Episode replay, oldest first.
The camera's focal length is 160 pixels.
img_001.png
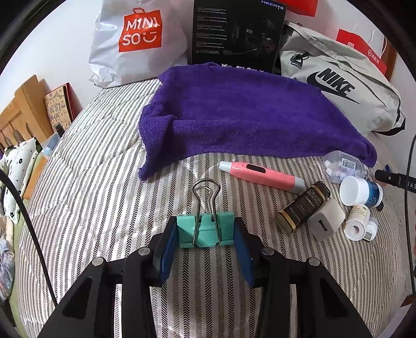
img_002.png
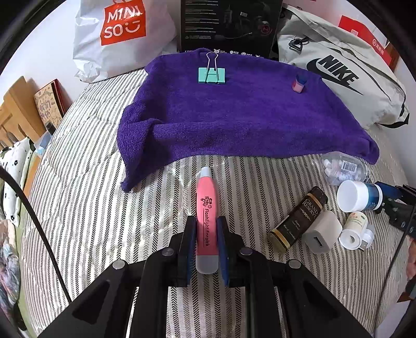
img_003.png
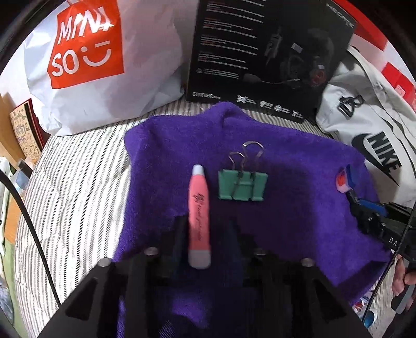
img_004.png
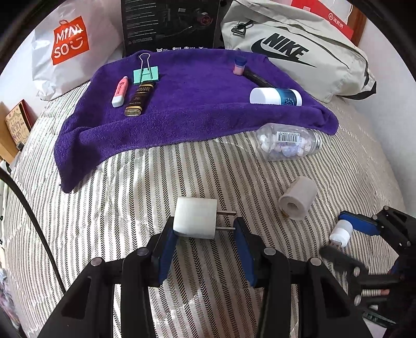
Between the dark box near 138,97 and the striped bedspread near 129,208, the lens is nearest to the striped bedspread.
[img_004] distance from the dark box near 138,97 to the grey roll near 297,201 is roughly 216 millimetres
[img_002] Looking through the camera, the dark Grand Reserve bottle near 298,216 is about 122 millimetres away.
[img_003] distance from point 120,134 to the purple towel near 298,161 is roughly 227 millimetres
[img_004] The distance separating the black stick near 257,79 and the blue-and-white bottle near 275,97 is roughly 95 millimetres.
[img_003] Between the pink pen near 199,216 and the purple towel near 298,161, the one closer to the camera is the pink pen.
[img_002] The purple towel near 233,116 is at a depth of 181 millimetres.
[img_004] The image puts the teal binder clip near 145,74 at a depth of 203 millimetres.
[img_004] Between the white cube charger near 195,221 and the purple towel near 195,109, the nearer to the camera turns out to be the white cube charger.
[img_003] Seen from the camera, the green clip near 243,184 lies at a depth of 136 millimetres.
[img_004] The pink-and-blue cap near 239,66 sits 224 millimetres from the camera.
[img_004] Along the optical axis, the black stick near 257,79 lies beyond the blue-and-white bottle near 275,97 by 61 millimetres.
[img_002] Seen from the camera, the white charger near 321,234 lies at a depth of 100 millimetres.
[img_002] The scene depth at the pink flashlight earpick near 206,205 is 123 millimetres.
